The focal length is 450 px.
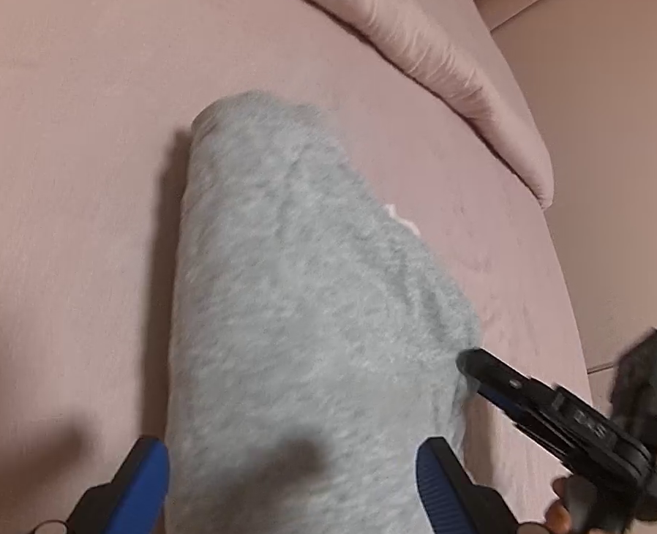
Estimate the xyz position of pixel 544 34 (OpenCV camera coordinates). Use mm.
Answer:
(678, -752, 1171)

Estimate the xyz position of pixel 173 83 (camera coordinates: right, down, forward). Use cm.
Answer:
(-7.9, -10.0, 21.6)

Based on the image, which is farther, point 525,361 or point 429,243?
point 525,361

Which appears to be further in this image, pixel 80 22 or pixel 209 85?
pixel 209 85

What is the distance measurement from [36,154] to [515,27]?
150.8cm

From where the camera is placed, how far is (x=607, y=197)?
1.069m

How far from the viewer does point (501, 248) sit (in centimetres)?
50.2

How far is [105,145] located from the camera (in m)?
0.172

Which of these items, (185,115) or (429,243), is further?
(429,243)

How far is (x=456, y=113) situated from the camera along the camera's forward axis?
59.6 cm

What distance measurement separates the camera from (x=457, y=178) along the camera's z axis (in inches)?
18.93

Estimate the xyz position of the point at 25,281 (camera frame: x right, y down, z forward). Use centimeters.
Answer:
(-10.1, 0.2, 12.8)

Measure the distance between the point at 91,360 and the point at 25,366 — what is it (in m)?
0.024

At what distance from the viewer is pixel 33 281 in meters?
0.130

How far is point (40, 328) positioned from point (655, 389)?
0.333m

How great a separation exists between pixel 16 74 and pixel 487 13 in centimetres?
146.6

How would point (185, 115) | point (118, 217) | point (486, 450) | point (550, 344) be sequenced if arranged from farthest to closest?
point (550, 344)
point (486, 450)
point (185, 115)
point (118, 217)

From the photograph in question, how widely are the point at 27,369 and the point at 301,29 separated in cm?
34.1

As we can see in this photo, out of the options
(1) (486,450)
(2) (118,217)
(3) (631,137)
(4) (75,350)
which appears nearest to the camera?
(4) (75,350)

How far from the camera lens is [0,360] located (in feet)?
0.365

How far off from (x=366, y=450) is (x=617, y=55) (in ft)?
4.574

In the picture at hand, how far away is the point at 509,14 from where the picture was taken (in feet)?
3.990

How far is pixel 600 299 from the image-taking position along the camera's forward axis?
1072mm
